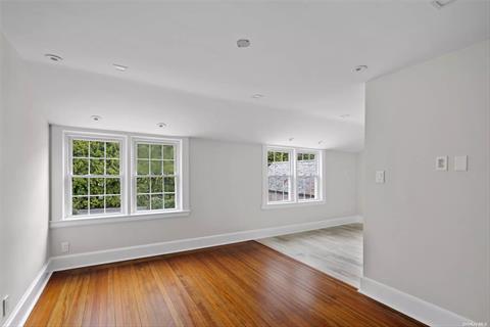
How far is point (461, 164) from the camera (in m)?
2.002
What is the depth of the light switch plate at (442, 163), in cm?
212.8
